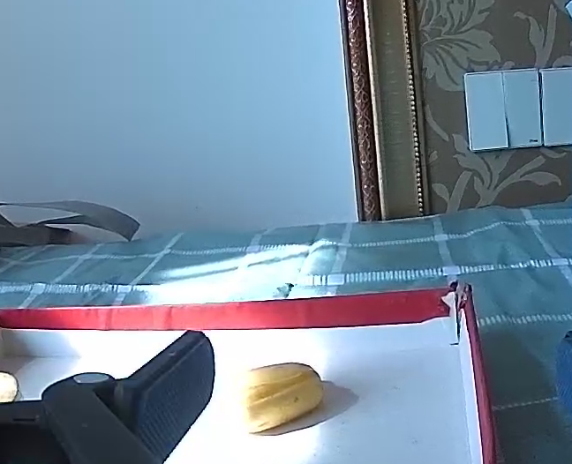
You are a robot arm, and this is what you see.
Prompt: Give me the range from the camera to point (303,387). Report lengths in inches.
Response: That's 12.6 in.

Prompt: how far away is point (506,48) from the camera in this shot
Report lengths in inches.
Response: The camera is 27.7 in from point (506,48).

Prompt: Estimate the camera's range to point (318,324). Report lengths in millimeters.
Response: About 393 mm from the camera.

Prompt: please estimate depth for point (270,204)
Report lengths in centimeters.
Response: That's 81.7 cm.

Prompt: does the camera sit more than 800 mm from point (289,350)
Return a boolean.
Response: False

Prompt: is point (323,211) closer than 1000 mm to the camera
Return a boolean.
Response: True

